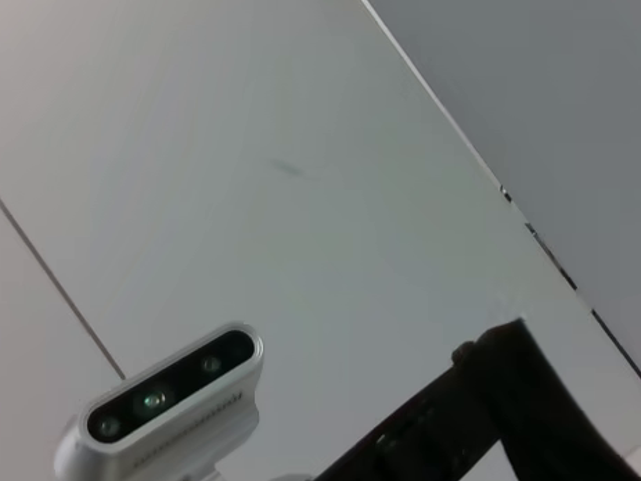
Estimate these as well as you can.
Given the spot at (144, 386) and the spot at (422, 351), return the one closer to the camera.
spot at (144, 386)
Tell me the distance from the camera to the spot at (406, 315). [meters]
0.850
Would you say the spot at (51, 28) lies more than 2 metres from where the camera is? Answer yes or no.
no
Measure the straight-line distance from the spot at (422, 351) to the spot at (51, 28). [meters]
0.486
What's the depth of the spot at (50, 333) in this frame? [meters]
0.800
is the spot at (399, 207) further away than 0.4 metres from cam
Answer yes or no.
yes
